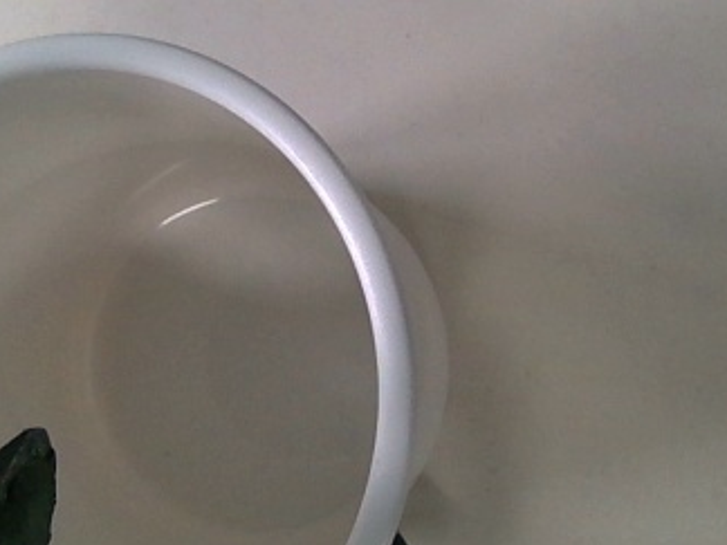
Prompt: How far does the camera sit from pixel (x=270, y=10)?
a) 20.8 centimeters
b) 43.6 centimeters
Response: a)

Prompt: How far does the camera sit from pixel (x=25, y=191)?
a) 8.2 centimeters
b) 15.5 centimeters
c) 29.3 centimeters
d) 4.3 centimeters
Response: b)

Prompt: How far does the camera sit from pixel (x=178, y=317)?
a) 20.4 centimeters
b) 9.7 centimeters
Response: a)

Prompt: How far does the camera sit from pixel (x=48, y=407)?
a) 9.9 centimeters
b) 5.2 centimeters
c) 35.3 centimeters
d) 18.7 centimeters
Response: d)

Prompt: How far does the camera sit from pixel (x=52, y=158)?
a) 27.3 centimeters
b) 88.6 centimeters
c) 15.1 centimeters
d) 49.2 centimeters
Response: c)

